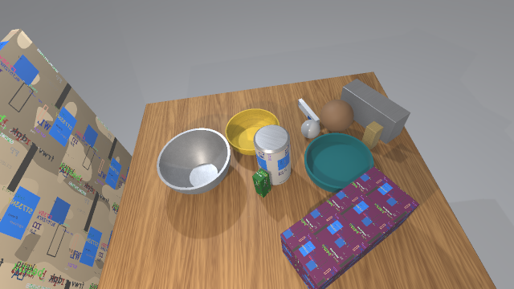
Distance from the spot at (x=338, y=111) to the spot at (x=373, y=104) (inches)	3
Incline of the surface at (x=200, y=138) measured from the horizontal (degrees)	72
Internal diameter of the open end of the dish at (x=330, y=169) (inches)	5
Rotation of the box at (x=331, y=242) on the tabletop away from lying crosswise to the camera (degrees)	33
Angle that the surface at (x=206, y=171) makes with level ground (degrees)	0
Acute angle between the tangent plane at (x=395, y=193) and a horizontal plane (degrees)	0
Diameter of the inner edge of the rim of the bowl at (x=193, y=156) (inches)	5
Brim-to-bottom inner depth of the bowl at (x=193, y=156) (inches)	3
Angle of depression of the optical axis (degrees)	52
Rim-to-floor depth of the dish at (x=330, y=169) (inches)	1
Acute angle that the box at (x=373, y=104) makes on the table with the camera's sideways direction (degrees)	56
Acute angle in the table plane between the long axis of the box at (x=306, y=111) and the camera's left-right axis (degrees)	66
